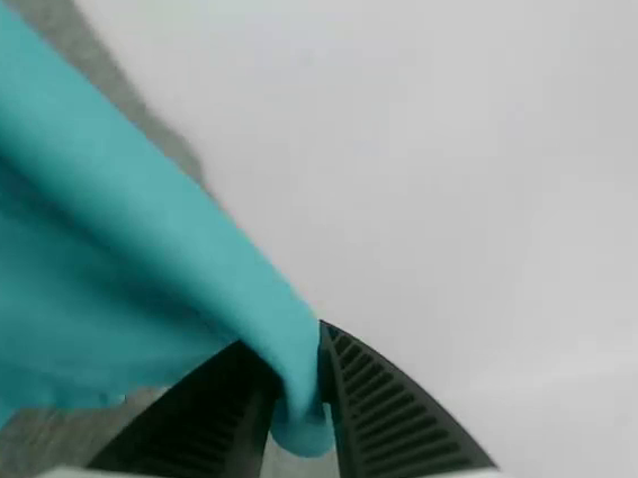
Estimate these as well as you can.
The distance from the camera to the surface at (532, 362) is 23.2 inches.
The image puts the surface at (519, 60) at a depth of 14.4 inches.
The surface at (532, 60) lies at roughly 14.4 inches from the camera.
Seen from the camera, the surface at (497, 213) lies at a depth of 18.1 inches.
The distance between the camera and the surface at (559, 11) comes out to 13.5 inches.
